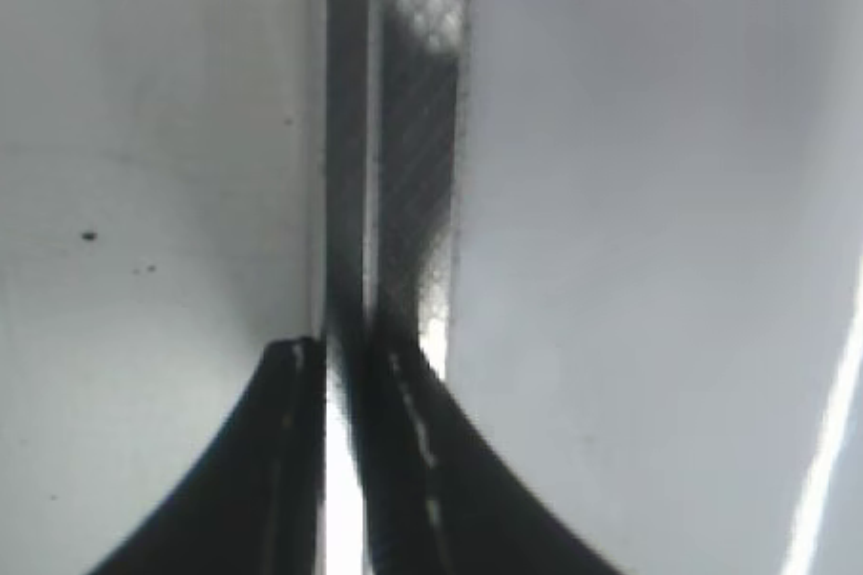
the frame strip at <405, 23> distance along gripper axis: 0.8 cm
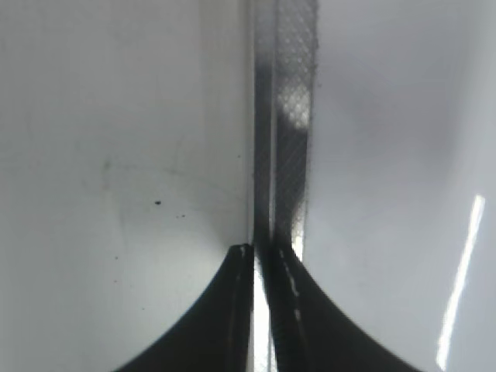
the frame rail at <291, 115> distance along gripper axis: 0.9 cm
